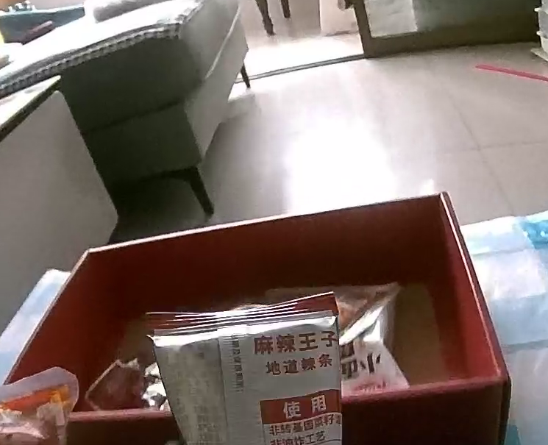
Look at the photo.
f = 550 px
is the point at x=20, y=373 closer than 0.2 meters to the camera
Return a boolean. false
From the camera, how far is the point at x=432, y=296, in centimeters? Around 38.0 centimeters.
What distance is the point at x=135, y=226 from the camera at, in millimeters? Estimated at 1184 millimeters.
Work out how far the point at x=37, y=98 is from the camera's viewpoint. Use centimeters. Roughly 77.7 centimeters.
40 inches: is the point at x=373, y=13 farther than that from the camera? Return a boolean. true
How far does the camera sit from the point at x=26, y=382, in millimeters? I'd estimate 214 millimeters.
